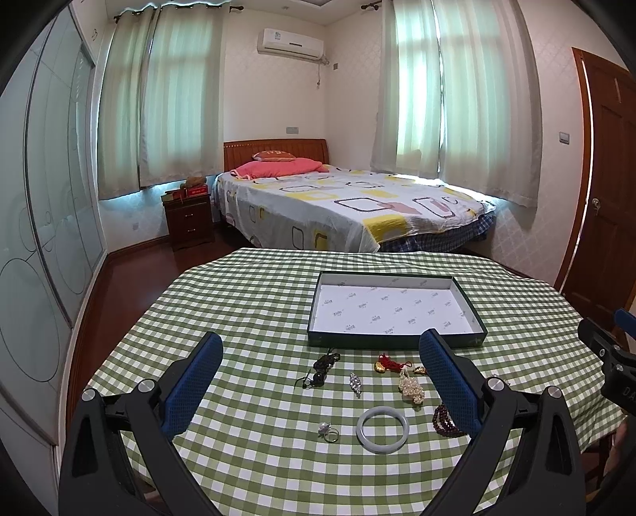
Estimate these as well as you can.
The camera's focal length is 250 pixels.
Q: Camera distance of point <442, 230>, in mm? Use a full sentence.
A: Relative to the camera, point <442, 230> sits at a depth of 1112 millimetres.
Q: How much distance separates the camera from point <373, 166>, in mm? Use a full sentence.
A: The distance between the lens and point <373, 166> is 2387 millimetres.
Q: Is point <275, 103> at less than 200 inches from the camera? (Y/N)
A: Y.
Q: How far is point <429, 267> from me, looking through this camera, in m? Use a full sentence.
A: Point <429, 267> sits 0.70 metres from the camera.
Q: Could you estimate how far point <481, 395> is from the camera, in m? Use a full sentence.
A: Relative to the camera, point <481, 395> sits at a depth of 0.06 metres.
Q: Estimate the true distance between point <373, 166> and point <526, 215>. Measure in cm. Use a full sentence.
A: Point <526, 215> lies at a distance from point <373, 166> of about 160 centimetres.
